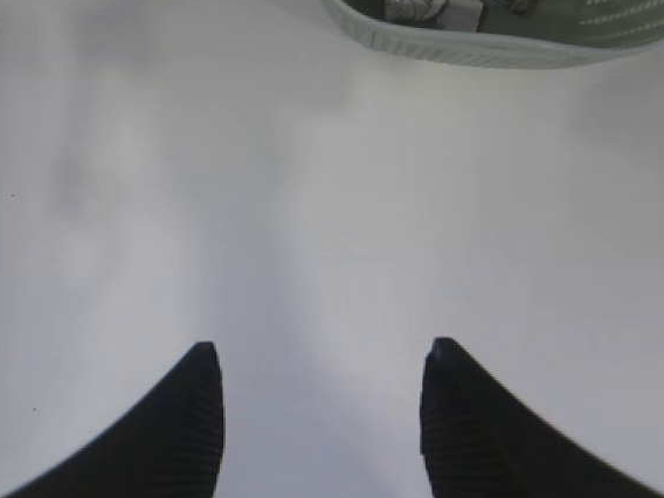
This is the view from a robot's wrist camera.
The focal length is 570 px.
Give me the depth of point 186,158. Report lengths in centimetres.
Around 29.9 cm
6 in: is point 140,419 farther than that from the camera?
No
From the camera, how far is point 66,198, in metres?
Around 0.301 m
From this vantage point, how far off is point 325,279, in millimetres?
Around 306 mm
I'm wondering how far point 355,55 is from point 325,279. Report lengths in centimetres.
Around 11.8 cm
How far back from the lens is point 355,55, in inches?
Around 11.6 in
